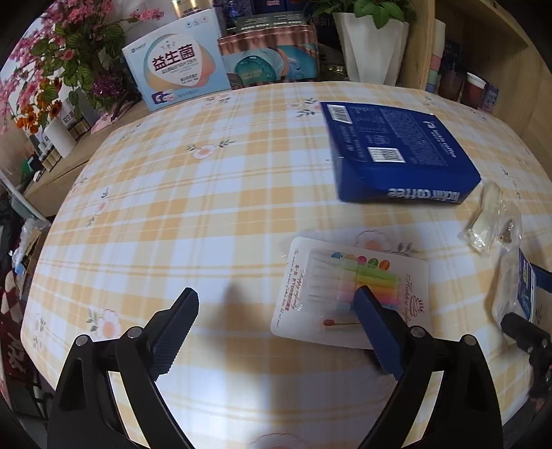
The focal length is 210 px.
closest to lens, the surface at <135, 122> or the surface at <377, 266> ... surface at <377, 266>
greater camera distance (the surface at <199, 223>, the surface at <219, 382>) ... surface at <199, 223>
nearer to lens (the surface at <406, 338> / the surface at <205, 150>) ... surface at <406, 338>
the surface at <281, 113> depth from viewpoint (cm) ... 27
